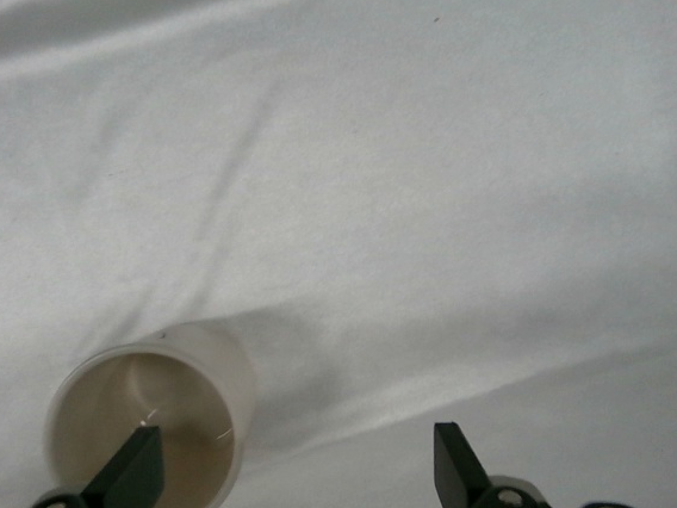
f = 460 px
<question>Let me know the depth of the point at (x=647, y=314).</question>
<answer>About 0.312 m</answer>
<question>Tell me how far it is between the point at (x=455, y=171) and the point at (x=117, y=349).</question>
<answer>About 0.236 m</answer>
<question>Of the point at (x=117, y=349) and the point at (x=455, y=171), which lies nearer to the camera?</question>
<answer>The point at (x=117, y=349)</answer>
